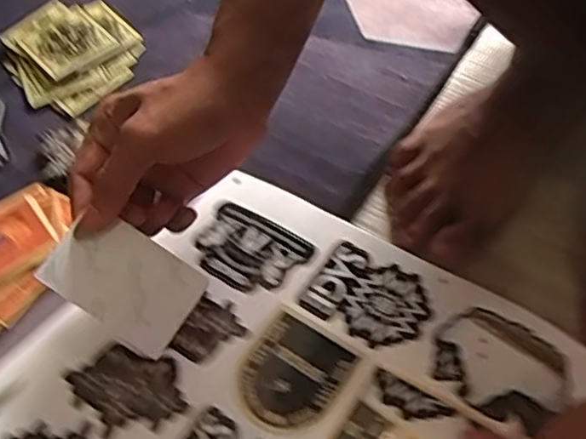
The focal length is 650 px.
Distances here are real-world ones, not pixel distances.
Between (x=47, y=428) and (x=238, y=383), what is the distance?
11.3 cm

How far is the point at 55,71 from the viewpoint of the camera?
0.547 metres

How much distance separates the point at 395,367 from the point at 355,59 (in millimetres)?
284

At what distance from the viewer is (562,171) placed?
480 mm

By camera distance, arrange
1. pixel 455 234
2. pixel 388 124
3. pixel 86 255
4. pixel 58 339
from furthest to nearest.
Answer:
pixel 388 124 > pixel 455 234 > pixel 58 339 > pixel 86 255

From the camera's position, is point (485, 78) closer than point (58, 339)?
No

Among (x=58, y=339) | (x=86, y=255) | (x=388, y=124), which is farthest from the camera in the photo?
(x=388, y=124)

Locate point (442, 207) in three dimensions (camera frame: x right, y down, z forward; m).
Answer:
(0.105, -0.009, 0.459)

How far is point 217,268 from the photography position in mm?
424

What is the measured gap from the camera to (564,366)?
0.385m

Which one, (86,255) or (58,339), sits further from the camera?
(58,339)

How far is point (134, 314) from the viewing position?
360 mm

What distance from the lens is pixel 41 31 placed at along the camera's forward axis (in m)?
0.573

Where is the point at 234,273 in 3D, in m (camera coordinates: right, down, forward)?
(-0.038, 0.035, 0.421)

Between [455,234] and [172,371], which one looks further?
[455,234]

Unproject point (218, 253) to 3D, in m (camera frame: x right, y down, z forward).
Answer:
(-0.050, 0.023, 0.431)

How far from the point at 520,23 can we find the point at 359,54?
0.148 meters

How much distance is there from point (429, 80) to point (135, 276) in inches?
12.37

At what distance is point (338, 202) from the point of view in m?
0.475

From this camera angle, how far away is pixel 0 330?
0.430 metres

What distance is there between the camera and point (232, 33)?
1.206 ft

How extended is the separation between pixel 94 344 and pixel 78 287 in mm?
57

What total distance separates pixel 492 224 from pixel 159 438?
10.48 inches
